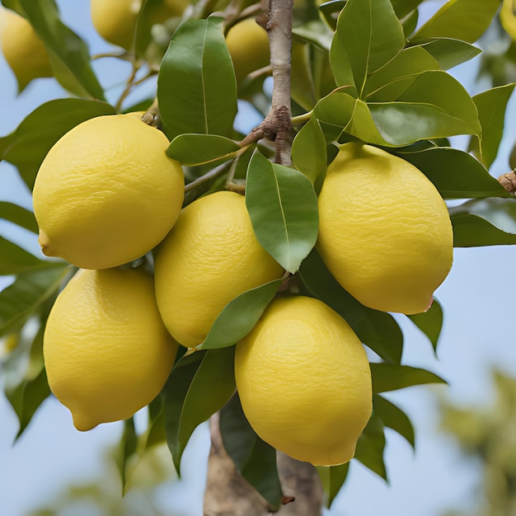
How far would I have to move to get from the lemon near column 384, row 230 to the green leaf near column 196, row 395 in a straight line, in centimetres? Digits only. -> 13.4
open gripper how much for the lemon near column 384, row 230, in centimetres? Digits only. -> 5.9
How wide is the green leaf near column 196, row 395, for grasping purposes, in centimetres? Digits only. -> 3.0
